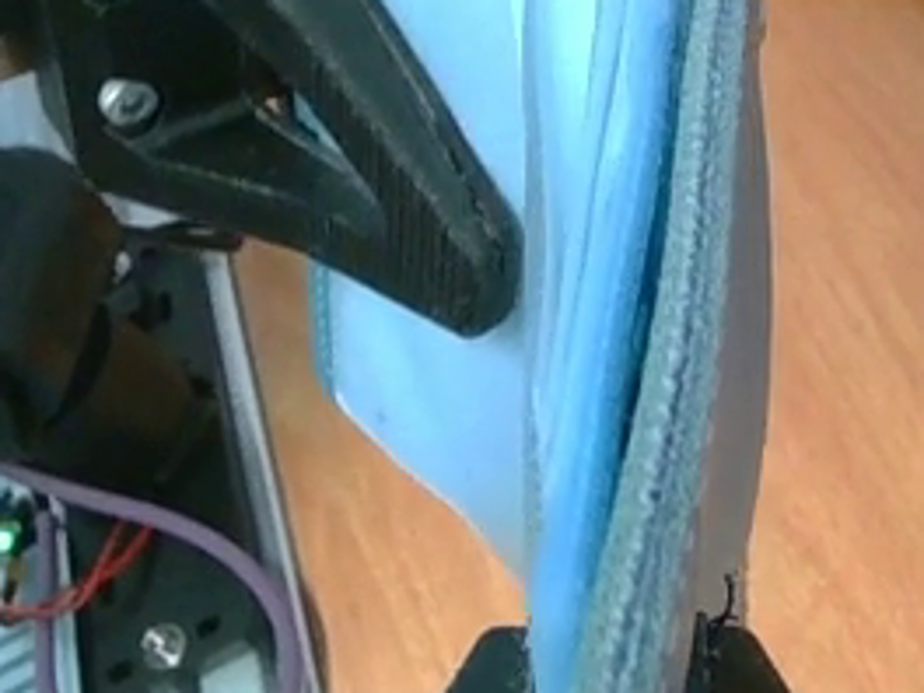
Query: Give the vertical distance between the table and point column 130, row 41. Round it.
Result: 0.29 m
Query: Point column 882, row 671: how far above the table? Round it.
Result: 0.00 m
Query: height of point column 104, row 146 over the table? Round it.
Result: 0.28 m
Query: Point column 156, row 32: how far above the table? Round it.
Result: 0.29 m
